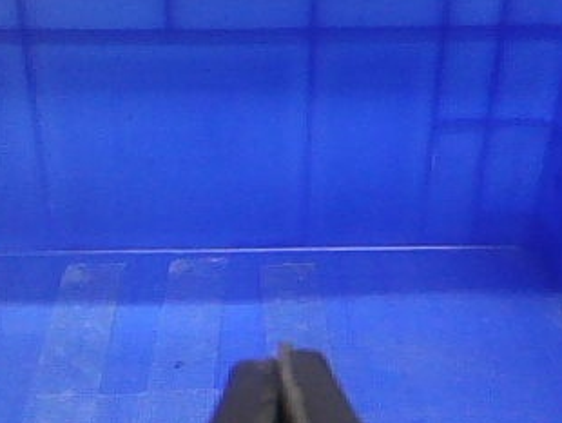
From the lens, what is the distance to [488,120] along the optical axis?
0.46 meters

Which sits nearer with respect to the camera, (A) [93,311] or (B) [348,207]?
(A) [93,311]

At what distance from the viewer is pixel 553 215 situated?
474 mm

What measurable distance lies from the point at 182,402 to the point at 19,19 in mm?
194

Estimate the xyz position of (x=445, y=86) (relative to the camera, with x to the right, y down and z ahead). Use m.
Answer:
(0.083, -0.063, 0.452)

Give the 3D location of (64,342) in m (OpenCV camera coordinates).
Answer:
(-0.103, 0.062, 0.424)

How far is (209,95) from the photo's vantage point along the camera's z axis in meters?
0.44

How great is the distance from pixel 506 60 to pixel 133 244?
21.8cm

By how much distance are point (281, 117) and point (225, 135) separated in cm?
3.0

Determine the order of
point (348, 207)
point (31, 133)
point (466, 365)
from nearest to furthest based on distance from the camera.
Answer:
point (466, 365)
point (31, 133)
point (348, 207)

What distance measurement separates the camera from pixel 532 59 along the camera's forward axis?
0.45m

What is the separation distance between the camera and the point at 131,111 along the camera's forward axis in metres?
0.45

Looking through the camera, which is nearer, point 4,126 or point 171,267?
point 4,126

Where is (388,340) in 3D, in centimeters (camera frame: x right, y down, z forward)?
(5.2, 6.2, 43.3)

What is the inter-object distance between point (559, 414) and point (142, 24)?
0.26 m

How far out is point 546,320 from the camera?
450mm

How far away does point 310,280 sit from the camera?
0.47 meters

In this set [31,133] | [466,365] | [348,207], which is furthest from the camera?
[348,207]

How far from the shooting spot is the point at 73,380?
40.1 cm

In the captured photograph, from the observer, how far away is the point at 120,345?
0.42 metres

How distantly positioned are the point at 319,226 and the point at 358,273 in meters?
0.03

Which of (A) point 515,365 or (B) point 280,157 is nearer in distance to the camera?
(A) point 515,365

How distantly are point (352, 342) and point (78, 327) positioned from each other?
132 millimetres
